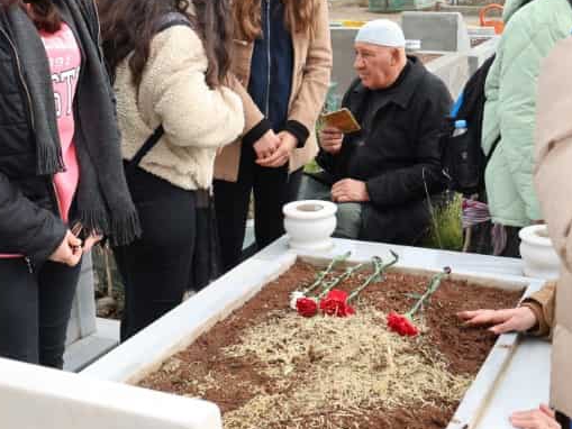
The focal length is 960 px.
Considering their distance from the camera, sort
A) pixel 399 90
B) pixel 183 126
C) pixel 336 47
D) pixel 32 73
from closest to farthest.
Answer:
pixel 32 73 < pixel 183 126 < pixel 399 90 < pixel 336 47

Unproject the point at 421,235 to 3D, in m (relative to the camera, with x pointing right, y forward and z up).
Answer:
(0.55, 3.93, -0.08)

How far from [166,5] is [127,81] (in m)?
0.25

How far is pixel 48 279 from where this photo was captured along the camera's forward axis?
2.41m

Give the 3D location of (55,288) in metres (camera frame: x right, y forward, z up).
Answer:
(-0.58, 2.43, -0.18)

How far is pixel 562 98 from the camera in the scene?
46.4 inches

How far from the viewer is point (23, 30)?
212 cm

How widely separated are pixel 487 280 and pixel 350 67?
623cm

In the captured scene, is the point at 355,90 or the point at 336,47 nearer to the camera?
the point at 355,90

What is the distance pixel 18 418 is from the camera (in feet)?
3.32

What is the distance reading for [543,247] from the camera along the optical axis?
8.31 ft

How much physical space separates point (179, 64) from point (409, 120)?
1458mm

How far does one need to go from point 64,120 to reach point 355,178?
1.91 metres

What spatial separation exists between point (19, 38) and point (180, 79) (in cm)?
62

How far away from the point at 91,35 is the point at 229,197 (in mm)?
1103

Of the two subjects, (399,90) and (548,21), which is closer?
(548,21)

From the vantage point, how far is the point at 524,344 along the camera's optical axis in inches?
86.8

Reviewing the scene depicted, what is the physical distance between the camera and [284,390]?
6.59 ft

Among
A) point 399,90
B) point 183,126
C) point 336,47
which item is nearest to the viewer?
point 183,126

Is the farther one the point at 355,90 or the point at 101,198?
the point at 355,90

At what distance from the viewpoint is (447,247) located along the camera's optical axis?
4144 mm

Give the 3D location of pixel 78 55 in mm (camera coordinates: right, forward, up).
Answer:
(-521, 2368, 398)

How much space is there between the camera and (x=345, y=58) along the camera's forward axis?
869cm
